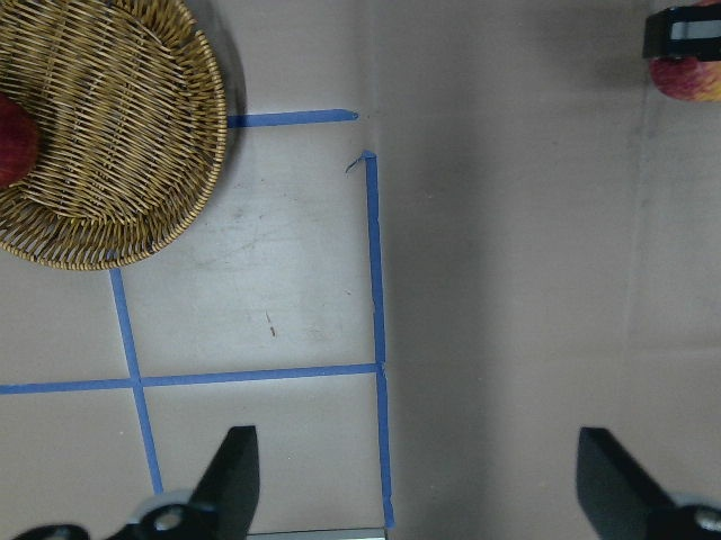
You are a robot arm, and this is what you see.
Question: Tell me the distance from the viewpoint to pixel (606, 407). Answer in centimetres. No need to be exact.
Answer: about 52 cm

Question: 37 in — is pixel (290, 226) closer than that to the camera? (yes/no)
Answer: yes

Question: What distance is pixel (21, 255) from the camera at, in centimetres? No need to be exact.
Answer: about 42 cm

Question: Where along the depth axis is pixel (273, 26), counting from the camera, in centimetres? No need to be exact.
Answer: about 42 cm

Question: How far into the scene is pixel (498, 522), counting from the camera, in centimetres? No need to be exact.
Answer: about 56 cm

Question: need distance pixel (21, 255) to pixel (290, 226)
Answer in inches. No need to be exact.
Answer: about 9 in

